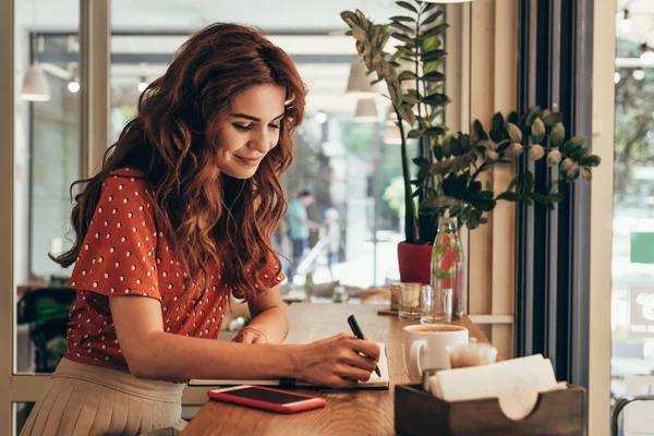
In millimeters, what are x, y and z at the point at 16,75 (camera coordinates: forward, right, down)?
(3344, -1328, -609)

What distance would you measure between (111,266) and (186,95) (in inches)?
14.4

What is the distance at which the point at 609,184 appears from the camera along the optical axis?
285 cm

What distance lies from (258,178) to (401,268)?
0.87 metres

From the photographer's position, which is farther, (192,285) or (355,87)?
(355,87)

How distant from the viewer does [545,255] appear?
9.20 feet

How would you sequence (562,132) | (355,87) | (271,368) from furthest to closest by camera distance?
(355,87) > (562,132) > (271,368)

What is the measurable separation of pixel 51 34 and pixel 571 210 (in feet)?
7.42

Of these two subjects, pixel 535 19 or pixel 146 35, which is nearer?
pixel 535 19

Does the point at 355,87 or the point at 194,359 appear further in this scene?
the point at 355,87

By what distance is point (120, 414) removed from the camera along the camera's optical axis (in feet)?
4.75

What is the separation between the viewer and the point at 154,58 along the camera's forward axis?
3387 mm

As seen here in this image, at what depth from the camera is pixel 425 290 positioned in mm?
2008

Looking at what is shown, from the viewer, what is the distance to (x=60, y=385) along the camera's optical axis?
4.86 feet

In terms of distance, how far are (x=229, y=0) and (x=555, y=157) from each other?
5.13 ft

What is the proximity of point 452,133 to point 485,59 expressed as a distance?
318mm

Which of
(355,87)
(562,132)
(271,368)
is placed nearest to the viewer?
(271,368)

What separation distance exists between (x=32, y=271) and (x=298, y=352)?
95.8 inches

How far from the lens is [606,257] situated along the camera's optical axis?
2.84 metres

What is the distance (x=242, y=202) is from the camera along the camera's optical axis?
167 centimetres

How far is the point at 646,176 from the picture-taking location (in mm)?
2838

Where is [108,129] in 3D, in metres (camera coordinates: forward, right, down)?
(3.31, -0.93, -0.38)

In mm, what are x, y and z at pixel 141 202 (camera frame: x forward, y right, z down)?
(1412, -336, -29)
